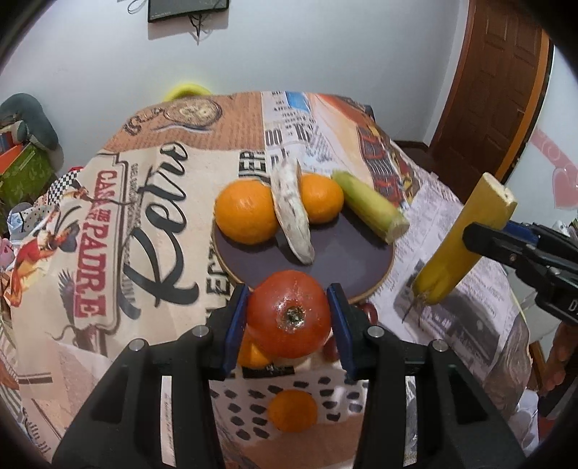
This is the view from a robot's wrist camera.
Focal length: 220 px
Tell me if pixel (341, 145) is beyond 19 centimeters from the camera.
Yes.
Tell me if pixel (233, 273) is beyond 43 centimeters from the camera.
No.
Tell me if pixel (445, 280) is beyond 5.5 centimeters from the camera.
Yes.
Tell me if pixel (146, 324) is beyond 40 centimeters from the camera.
No.
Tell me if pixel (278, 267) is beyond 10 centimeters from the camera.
Yes.
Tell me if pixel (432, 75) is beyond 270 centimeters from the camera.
No.
